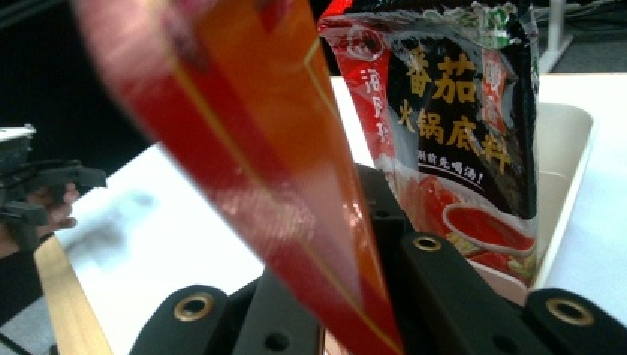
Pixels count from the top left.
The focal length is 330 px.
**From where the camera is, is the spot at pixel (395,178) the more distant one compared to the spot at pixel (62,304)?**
No.

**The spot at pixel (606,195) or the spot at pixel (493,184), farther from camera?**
The spot at pixel (606,195).

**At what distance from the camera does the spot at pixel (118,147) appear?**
1.171 m.

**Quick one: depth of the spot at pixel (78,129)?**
1.074 m.

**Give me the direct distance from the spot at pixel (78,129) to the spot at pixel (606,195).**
1.318 m.

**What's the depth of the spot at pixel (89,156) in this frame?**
1.107 m.

